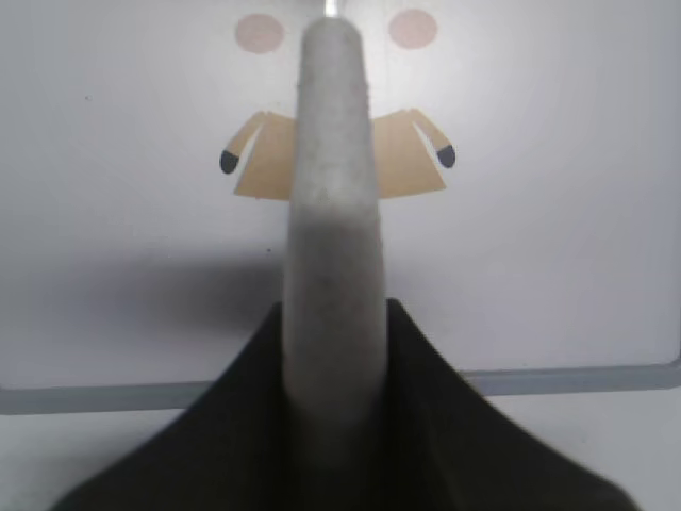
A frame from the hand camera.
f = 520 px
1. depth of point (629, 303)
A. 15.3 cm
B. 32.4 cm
A
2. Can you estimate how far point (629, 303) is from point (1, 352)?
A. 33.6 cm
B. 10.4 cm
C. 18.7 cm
C
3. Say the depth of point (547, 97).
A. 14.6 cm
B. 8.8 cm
A
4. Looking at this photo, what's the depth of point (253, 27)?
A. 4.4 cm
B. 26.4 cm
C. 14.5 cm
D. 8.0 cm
C
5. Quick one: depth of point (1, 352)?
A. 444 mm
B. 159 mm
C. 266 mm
B
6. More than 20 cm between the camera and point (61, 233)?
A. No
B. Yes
A
